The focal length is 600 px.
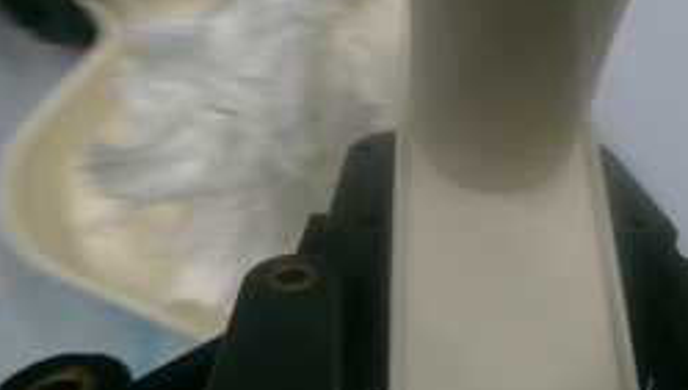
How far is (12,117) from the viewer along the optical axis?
0.20 m

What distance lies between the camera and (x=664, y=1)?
21.0 centimetres

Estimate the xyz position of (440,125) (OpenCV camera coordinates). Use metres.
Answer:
(0.014, -0.010, 0.083)

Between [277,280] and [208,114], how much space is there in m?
0.12

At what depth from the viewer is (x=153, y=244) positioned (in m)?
0.17

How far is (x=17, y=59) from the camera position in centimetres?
21.3

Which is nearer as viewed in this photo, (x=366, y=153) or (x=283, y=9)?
(x=366, y=153)

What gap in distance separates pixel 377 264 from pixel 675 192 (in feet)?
0.43

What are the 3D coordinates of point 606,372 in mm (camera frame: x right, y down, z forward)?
(31, 21, 68)

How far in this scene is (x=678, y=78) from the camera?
0.628 feet

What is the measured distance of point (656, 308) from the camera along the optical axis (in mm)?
73

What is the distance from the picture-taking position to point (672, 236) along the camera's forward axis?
0.08 meters

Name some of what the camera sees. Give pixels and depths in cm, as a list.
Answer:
- cream hand brush [504, 291]: 7.5 cm
- dustpan [59, 208]: 18.1 cm

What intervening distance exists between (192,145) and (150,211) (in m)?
0.02

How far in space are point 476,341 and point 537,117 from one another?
0.097ft

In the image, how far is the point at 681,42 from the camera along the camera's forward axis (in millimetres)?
199

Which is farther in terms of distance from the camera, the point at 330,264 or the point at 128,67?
the point at 128,67

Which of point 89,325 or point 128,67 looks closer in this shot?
point 89,325
